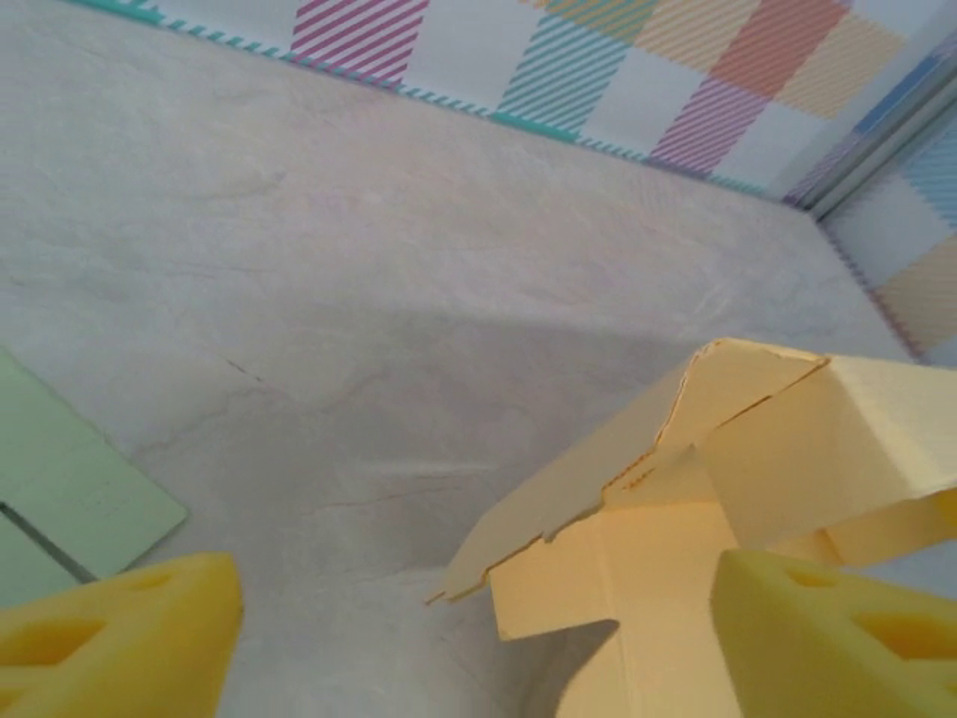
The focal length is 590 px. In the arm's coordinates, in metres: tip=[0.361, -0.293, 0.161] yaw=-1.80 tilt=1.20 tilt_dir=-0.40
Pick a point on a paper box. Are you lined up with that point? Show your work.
Paper box: at (793, 452)
Where the gripper would land, going straight down: below the picture
Error right in the picture ≈ 0.093 m
Error up in the picture ≈ 0.047 m
Picture right, in the arm's axes = (cos(yaw), sin(yaw)) = (cos(-1.80), sin(-1.80)) = (-0.227, -0.974)
Picture up, in the arm's axes = (-sin(yaw), cos(yaw)) = (0.974, -0.227)
Move = error right · picture right + error up · picture up = 0.093 · (-0.227, -0.974) + 0.047 · (0.974, -0.227) = (0.025, -0.101) m
Target = tip + move = (0.361, -0.293) + (0.025, -0.101) = (0.386, -0.394) m
Length of the move = √(0.025² + (-0.101)²) = 0.104 m
Lined up (within 0.02 m)? 0.104 ≥ 0.02, so no
